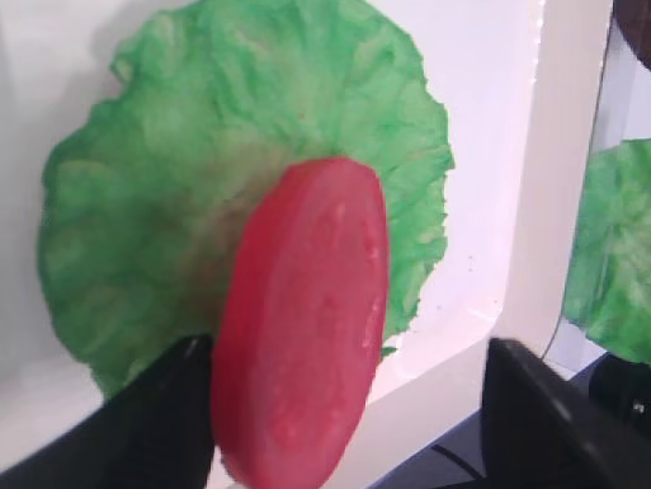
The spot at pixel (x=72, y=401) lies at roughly 15.7cm from the camera.
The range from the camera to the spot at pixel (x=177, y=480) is 9.8cm.
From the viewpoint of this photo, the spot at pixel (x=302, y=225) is 11.6cm away.
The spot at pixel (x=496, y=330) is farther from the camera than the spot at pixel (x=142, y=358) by 15.2cm.
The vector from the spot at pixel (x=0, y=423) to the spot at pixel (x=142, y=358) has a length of 3.6cm.
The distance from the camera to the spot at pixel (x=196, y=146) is 13.5cm.
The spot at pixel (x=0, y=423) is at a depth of 14.7cm.
